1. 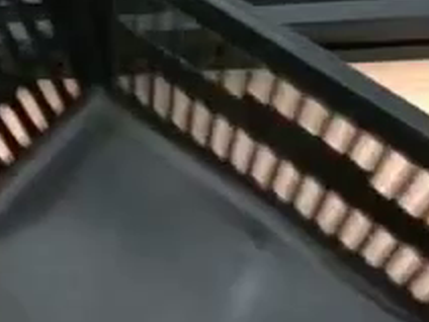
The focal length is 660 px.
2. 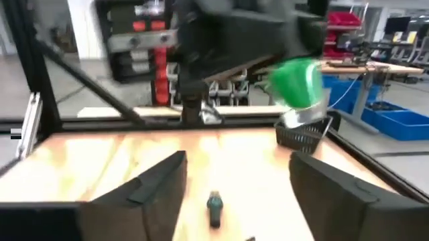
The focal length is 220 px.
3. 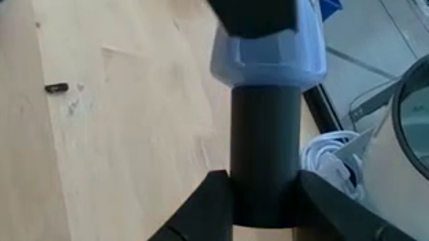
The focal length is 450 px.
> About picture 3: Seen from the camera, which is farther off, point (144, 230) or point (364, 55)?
Point (364, 55)
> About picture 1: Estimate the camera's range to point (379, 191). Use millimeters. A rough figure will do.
About 150mm
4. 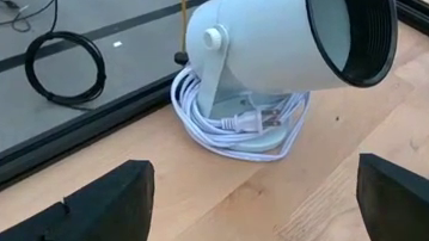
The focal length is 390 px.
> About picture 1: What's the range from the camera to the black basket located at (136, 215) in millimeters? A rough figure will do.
About 177mm
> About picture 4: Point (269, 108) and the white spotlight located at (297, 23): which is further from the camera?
Point (269, 108)
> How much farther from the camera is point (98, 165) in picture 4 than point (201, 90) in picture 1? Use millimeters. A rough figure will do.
159mm
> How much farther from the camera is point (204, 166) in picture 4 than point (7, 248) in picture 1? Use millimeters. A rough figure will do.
174mm
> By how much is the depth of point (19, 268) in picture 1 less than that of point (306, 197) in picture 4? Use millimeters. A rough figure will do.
174mm
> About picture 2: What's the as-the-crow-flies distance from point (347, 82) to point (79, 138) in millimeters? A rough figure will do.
About 3283mm
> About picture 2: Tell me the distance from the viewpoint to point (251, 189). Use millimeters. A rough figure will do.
About 390mm
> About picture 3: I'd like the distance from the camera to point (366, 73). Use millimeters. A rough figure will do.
About 3292mm
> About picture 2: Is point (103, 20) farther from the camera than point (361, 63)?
No
